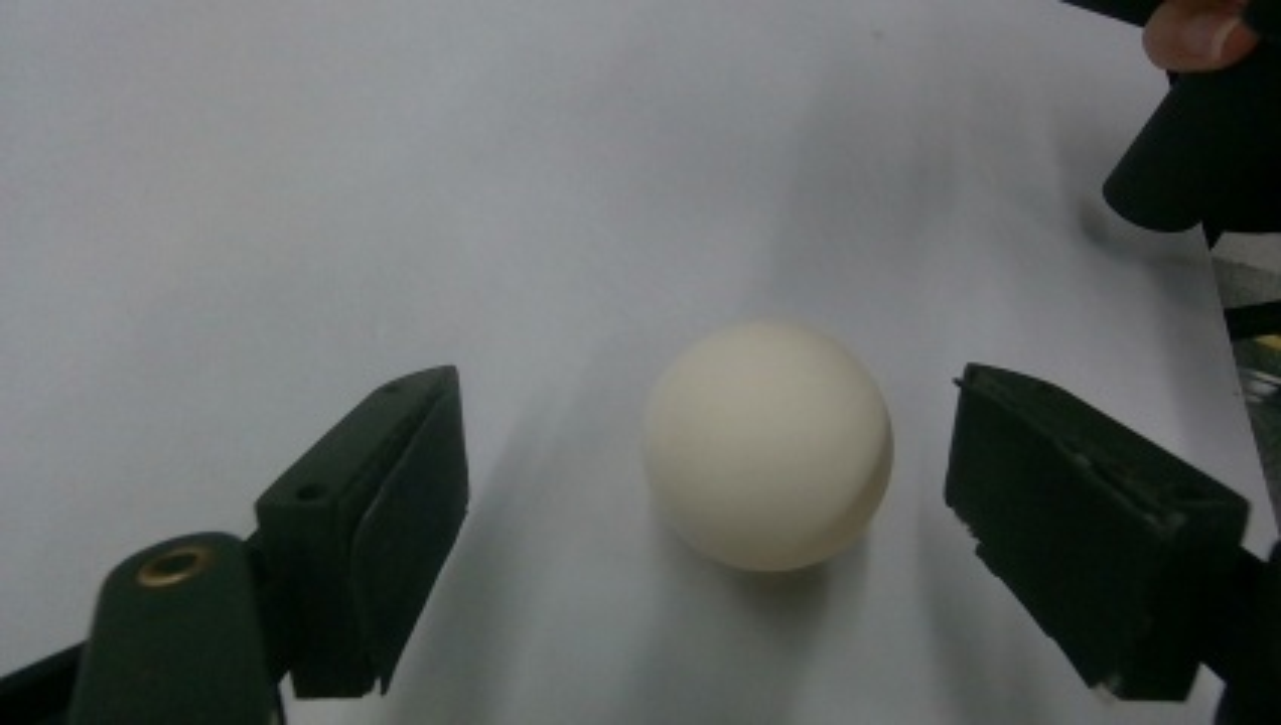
width of the white ball:
0.037 m
